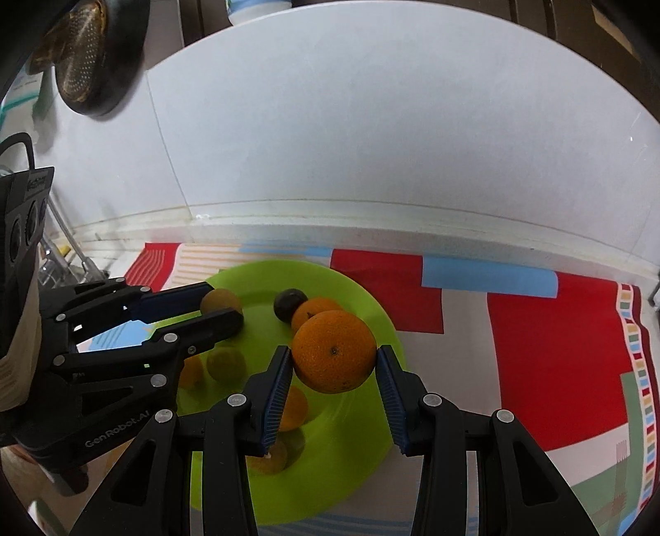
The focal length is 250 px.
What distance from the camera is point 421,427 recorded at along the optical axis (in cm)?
6.6

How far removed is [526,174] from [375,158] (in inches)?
5.41

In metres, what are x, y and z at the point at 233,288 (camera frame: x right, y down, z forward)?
(-0.093, 0.005, 0.223)

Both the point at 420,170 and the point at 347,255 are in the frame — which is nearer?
the point at 420,170

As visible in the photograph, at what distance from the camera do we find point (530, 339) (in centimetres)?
16.9

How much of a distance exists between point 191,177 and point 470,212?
294 mm

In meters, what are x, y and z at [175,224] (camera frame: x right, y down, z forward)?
(-0.207, -0.077, 0.279)

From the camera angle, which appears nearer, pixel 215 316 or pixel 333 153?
pixel 215 316

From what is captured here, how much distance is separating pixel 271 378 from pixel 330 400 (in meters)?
0.08

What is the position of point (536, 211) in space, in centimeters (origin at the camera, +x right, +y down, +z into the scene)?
(19.4, -6.9, 17.9)

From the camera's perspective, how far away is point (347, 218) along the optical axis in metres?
0.23

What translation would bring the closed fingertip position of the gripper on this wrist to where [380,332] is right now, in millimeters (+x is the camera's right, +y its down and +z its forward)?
(32, -1, 47)

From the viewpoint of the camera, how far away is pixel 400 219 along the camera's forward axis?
0.731 feet

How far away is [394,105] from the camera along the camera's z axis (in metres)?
0.15

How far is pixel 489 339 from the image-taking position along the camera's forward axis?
0.589ft

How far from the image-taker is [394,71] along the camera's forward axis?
133 mm

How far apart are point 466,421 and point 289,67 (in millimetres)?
240

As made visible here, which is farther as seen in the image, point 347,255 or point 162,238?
point 162,238

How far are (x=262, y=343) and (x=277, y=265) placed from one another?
0.247 ft

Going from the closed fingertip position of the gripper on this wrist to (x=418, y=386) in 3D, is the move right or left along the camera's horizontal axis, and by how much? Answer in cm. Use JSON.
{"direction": "right", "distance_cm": 2.9}

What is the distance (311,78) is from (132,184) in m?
0.29

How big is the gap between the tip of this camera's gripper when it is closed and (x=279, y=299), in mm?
83

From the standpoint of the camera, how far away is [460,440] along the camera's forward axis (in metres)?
0.05

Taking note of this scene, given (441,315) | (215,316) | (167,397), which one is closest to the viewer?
(167,397)

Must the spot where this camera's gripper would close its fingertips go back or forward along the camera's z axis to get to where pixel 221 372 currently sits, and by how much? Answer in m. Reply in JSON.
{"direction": "forward", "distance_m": 0.030}

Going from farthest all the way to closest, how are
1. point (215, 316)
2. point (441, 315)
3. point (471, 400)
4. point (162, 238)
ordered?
point (162, 238)
point (441, 315)
point (471, 400)
point (215, 316)

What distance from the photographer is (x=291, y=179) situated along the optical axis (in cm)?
22.2
